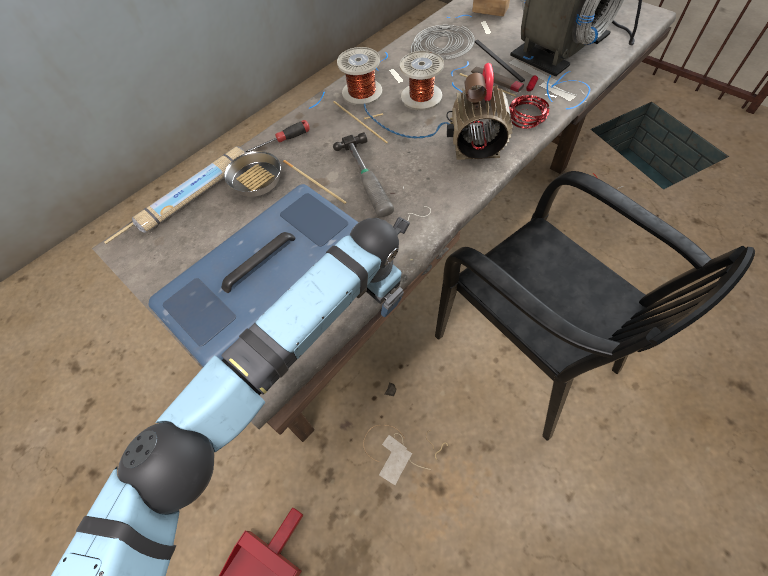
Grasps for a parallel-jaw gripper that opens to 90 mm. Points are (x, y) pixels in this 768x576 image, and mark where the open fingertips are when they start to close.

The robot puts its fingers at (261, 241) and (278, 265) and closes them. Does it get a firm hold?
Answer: Yes

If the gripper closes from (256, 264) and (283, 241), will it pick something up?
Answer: No

